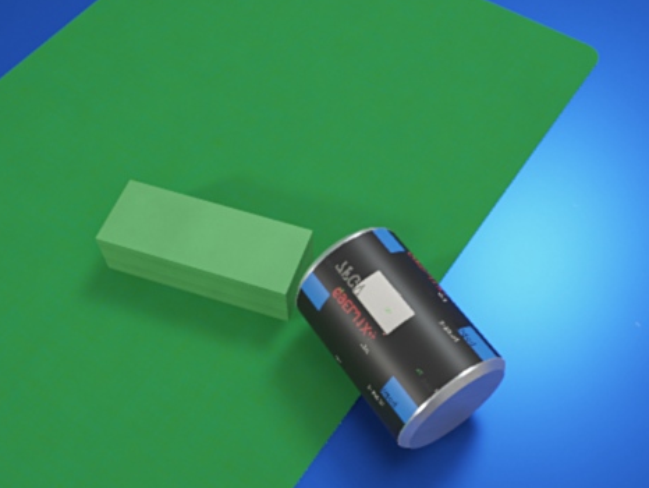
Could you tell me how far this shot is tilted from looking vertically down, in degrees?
33

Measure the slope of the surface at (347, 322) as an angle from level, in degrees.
47

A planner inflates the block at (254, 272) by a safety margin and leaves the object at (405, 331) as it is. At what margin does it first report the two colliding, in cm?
0.8

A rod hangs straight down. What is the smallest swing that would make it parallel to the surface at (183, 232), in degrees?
90

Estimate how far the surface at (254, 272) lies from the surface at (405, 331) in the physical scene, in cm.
11.2

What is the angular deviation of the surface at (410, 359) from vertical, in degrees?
66

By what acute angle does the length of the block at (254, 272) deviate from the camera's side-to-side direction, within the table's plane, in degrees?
19

